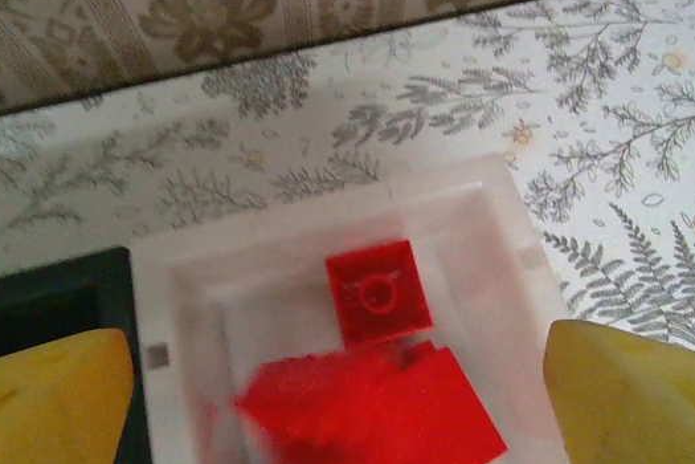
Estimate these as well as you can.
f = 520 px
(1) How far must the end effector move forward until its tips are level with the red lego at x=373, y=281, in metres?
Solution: ~0.077 metres
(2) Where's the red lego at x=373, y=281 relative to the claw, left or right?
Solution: right
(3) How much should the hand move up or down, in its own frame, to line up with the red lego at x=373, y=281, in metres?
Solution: down 0.046 metres
